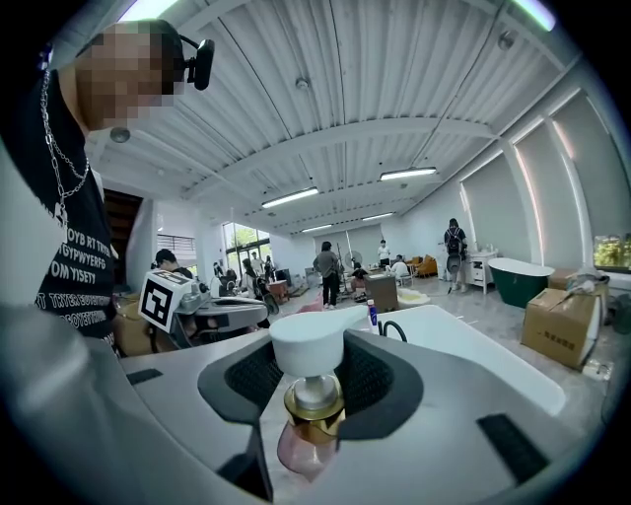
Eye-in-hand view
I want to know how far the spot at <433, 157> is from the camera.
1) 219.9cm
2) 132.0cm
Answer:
1) 219.9cm
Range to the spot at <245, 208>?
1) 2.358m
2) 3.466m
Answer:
2) 3.466m
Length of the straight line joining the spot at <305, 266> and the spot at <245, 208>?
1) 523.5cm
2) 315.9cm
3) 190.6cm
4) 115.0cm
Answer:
2) 315.9cm
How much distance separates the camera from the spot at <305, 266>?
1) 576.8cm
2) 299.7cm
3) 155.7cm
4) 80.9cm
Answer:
1) 576.8cm
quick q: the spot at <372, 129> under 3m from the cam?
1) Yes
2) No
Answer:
1) Yes
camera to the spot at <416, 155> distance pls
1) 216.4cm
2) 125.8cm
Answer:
1) 216.4cm
